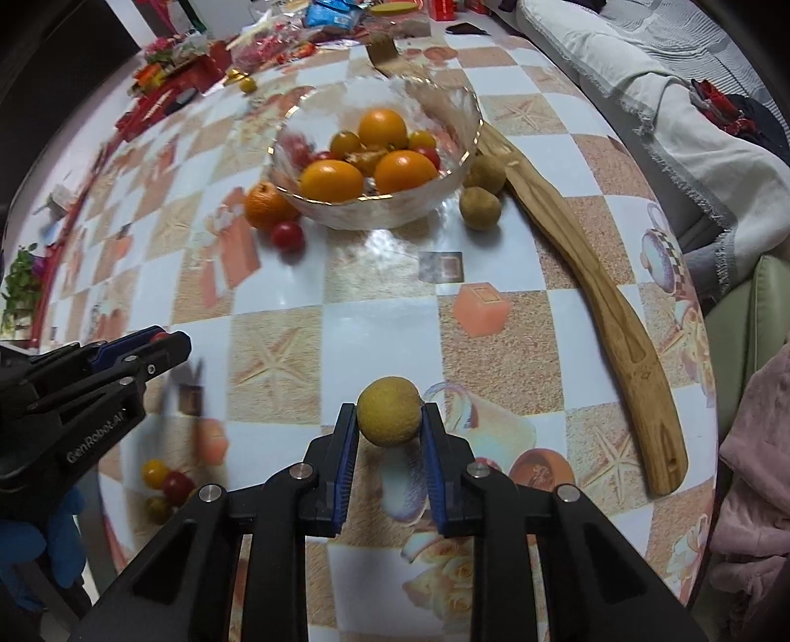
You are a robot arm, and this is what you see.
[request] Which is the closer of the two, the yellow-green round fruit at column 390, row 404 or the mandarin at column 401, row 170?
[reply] The yellow-green round fruit, it seems.
